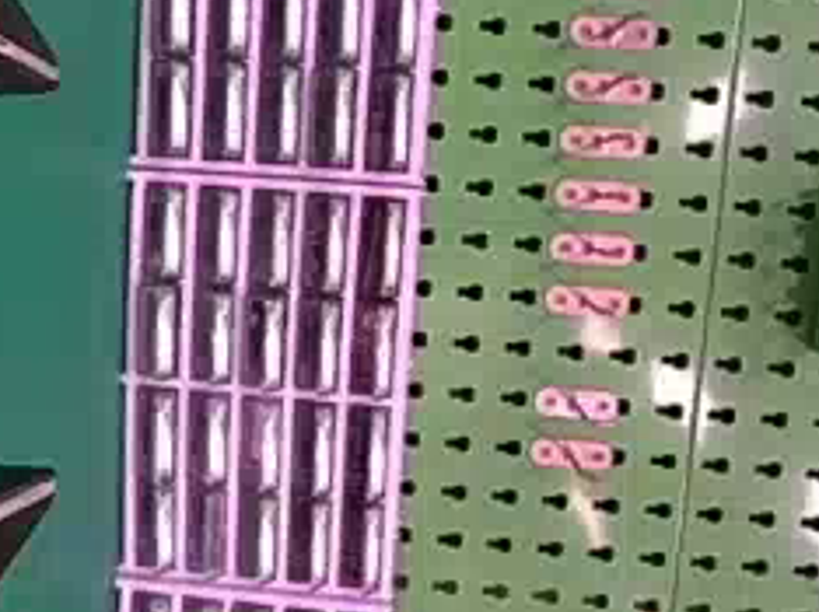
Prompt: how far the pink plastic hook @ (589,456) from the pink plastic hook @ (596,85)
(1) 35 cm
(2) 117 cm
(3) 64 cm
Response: 1

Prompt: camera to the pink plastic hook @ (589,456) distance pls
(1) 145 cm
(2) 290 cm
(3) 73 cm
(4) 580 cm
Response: 3

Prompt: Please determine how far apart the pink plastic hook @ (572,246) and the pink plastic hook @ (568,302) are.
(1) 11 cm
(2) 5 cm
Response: 2

